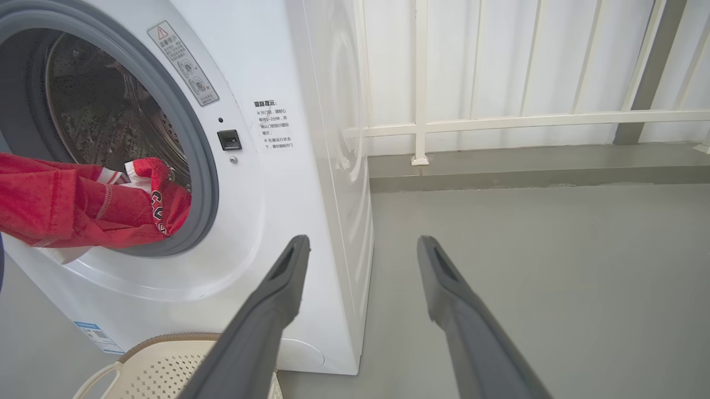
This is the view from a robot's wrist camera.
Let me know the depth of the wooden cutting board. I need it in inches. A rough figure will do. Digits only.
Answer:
Not in the image.
Where in the image can you see the basket?
Answer:
161,359
Between the spot at 356,295 and the spot at 485,220, which is nearer the lens?
Answer:
spot at 356,295
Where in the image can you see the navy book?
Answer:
Navy book not visible.
which is deeper the spot at 605,107 or the spot at 130,105
Answer:
spot at 605,107
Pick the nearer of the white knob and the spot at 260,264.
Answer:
No white knob in view.
